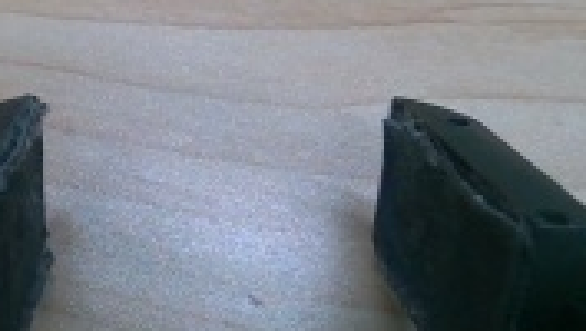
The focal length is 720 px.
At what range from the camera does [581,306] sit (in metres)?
0.072

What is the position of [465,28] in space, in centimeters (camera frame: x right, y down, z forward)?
(3.0, -2.5, 13.4)

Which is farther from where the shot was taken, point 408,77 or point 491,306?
point 408,77

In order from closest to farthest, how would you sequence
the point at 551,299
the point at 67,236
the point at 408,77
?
the point at 551,299
the point at 67,236
the point at 408,77

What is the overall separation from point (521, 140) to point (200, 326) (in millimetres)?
61

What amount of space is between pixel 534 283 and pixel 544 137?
0.199 feet

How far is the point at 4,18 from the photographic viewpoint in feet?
0.399

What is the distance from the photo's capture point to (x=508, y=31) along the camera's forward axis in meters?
0.135

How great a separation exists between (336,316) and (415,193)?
0.090 feet

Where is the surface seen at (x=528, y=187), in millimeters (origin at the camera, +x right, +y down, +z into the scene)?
(22, 2, 75)

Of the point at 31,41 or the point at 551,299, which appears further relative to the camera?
the point at 31,41

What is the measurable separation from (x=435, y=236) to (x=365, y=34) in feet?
0.184

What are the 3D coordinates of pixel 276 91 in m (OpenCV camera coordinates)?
(-0.003, -0.013, 0.123)

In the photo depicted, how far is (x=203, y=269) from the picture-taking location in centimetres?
10.7

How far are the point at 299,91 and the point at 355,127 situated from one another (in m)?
0.011

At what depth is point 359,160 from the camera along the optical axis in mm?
119

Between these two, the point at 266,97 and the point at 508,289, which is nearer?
the point at 508,289

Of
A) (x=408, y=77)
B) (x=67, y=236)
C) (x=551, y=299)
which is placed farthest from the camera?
(x=408, y=77)

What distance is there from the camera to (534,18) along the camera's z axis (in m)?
0.138

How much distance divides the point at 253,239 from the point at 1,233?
0.151 feet

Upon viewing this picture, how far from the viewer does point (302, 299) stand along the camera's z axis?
107 mm

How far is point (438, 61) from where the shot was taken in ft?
0.427

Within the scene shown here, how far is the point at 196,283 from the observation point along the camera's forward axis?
0.106 m
